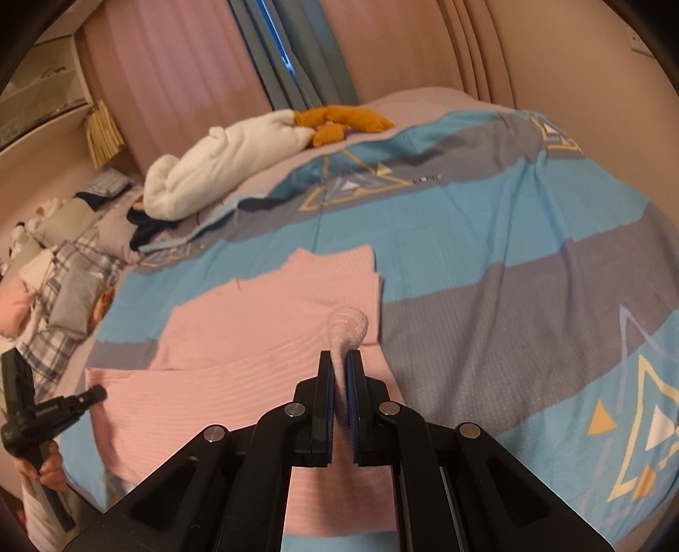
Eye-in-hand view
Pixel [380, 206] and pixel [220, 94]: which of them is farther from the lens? Pixel [220, 94].
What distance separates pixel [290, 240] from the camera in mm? Around 463mm.
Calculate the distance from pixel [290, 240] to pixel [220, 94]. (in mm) Around 1259mm.
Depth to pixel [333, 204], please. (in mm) Around 509mm.
